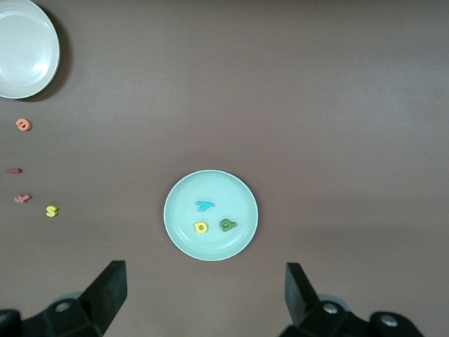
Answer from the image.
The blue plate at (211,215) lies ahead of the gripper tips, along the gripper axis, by 42.0cm.
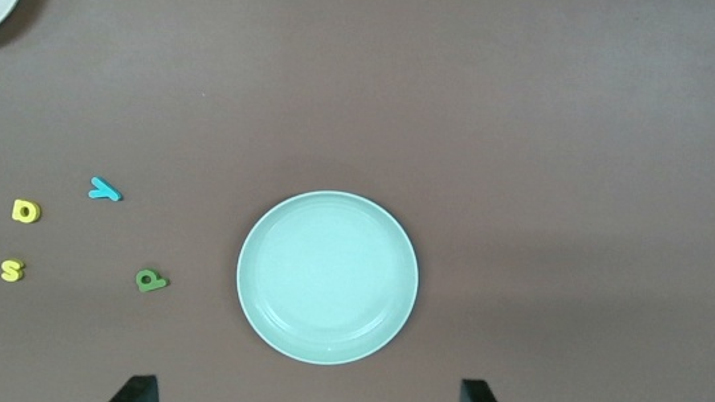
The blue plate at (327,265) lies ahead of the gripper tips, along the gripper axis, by 41.3cm.
